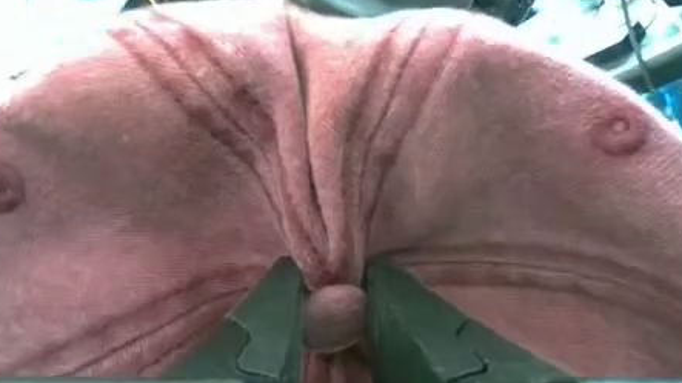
Checking: how far is the spot at pixel (328, 374) from my camera right now in cm? Just the number.
10.2
distance from camera to the spot at pixel (456, 245) in cm? Just the number.
10.9
what's the real distance the spot at pixel (456, 245) to the spot at pixel (19, 325)
(in cm) Just the number.
9.5
What distance separates the spot at pixel (413, 116) from the camera in cm? Just the number.
10.3
